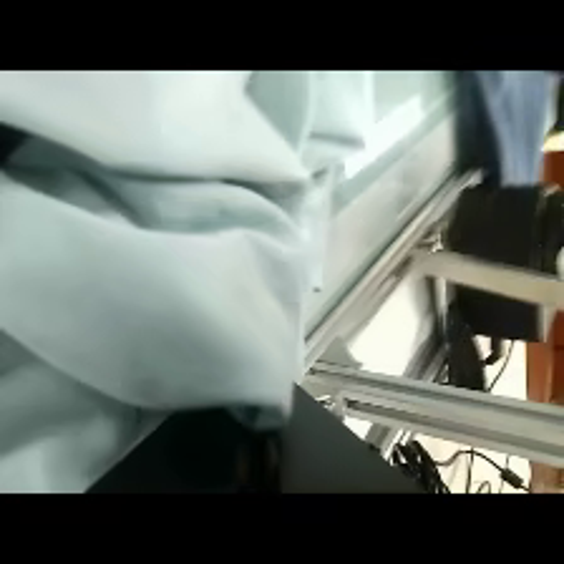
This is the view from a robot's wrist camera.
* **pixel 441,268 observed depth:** 45 centimetres
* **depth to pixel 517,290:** 41 centimetres
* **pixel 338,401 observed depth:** 32 centimetres
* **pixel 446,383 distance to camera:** 55 centimetres
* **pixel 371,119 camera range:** 43 centimetres
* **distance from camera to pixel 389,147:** 45 centimetres
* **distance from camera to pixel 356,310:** 41 centimetres
